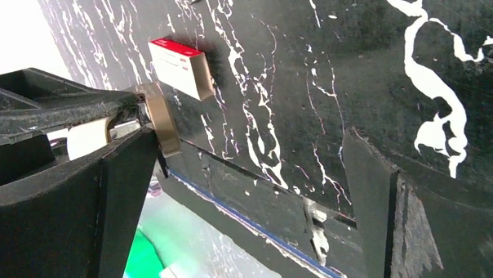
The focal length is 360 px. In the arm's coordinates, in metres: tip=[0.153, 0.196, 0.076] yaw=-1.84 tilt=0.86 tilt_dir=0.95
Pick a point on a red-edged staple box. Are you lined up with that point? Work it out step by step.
Red-edged staple box: at (179, 62)
Spot straight below the gripper: (340, 77)
Gap right in the image ≈ -0.137 m
Gap up in the image ≈ -0.042 m (measured parallel to the ground, though from here the point appears above the landing spot)
Image right, in the arm's axes = (cos(yaw), sin(yaw)) = (cos(-1.84), sin(-1.84)) = (-0.266, -0.964)
Image up, in the arm's axes = (-sin(yaw), cos(yaw)) = (0.964, -0.266)
Move = gap right × image right + gap up × image up = -0.137 × (-0.266, -0.964) + (-0.042) × (0.964, -0.266) = (-0.004, 0.143) m
Target = tip + move = (0.153, 0.196) + (-0.004, 0.143) = (0.149, 0.339) m
Length of the move = √((-0.004)² + 0.143²) = 0.143 m
Lined up (within 0.02 m)? 0.143 ≥ 0.02, so no
